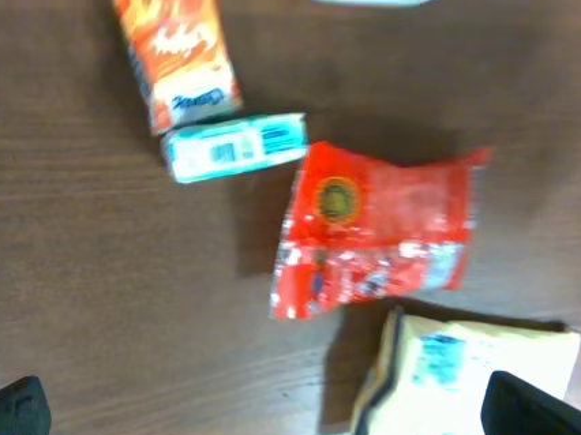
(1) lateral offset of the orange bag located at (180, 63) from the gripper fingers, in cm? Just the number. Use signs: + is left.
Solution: 4.7
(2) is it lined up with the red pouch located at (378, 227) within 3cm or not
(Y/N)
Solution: N
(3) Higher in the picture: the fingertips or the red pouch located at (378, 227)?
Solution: the red pouch located at (378, 227)
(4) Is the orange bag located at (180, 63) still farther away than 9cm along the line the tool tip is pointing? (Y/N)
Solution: Y
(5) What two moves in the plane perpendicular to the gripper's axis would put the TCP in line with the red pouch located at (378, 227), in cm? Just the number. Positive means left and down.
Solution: -7.0, 4.3
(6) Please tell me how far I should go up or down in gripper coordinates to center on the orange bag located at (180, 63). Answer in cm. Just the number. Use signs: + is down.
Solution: -5.4
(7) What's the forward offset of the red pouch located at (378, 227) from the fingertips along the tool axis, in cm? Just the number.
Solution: 18.7
